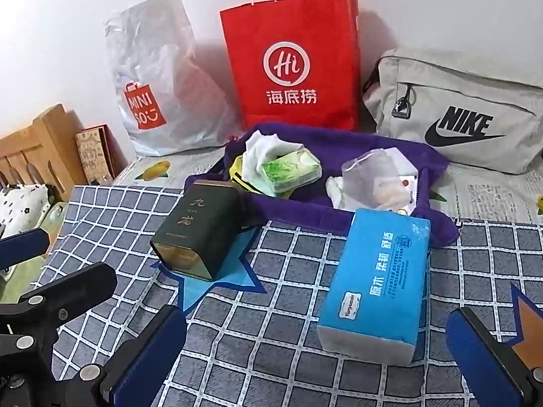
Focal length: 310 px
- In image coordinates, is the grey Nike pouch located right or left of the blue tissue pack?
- right
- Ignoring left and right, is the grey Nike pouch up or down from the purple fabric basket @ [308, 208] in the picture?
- up
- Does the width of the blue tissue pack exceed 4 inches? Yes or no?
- no
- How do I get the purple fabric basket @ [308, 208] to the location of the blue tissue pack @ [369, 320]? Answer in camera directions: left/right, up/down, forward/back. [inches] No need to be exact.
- right by 2 inches; down by 4 inches; back by 6 inches
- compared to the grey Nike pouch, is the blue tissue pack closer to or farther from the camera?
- closer
